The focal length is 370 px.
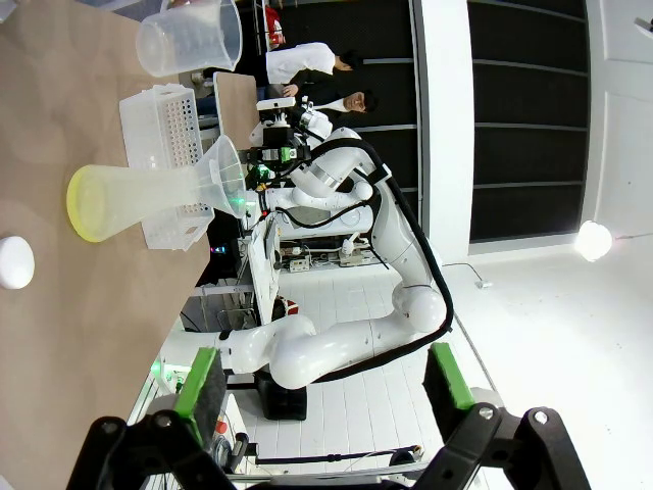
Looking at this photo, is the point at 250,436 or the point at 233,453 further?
the point at 250,436

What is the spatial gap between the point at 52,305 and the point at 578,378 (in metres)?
3.98

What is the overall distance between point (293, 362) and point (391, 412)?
2.57 m

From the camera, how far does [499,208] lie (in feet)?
16.24

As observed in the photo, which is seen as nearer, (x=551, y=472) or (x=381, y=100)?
(x=551, y=472)

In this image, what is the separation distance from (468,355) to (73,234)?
3.71 metres

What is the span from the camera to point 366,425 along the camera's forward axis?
2.90m

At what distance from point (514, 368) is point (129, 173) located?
3739 millimetres

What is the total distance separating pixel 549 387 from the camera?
2.90 metres

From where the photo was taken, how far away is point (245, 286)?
2.12 meters

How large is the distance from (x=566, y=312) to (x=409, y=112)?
3238mm

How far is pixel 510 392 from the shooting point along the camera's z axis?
2.96 metres

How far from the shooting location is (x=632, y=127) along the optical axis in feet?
11.22

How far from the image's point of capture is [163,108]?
684mm

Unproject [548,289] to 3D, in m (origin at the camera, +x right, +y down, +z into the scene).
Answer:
(2.954, 0.498, 4.233)

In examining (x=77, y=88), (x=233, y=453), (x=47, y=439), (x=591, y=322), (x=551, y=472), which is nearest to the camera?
(x=551, y=472)

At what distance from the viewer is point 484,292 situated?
4.39 m

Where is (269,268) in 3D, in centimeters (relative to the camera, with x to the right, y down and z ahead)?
(-35.4, 11.3, 239.0)

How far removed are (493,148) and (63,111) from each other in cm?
511.0

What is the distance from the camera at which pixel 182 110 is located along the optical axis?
696 millimetres

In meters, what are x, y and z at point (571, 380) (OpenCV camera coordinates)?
(2.424, 1.258, 2.887)

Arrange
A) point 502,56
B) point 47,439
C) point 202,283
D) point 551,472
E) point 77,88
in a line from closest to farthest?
point 551,472, point 47,439, point 77,88, point 202,283, point 502,56

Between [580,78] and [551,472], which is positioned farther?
[580,78]
